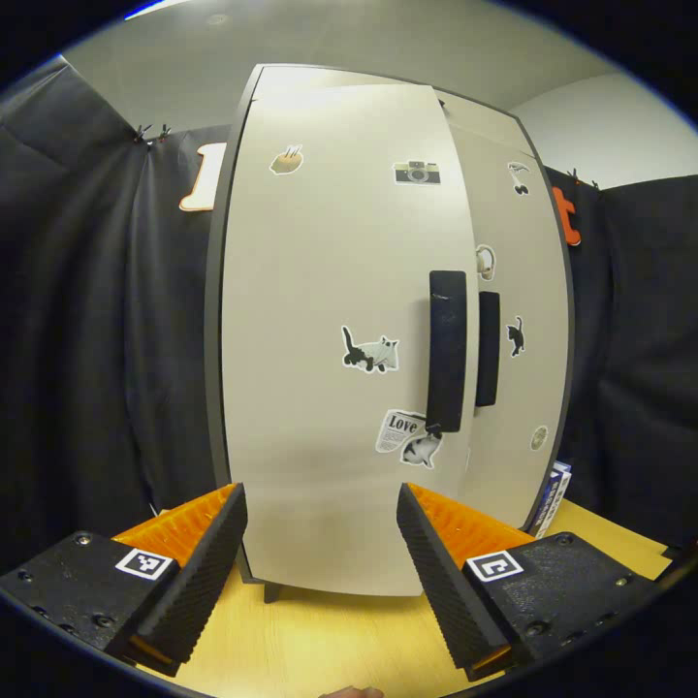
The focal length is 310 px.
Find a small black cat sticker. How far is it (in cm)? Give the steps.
Pixel: (370, 357)
Edges: (345, 346), (396, 359)
Span in the image = √((396 - 345)² + (359 - 346)²) = 53 px
True span ≈ 4.6 cm
Depth = focal length · true span / span in the image = 310 · 4.6 / 53 = 26.9 cm
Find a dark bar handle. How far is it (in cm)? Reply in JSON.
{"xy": [487, 308], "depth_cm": 31.8}
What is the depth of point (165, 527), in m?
0.088
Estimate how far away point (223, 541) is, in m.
0.097
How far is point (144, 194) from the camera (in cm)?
72.2
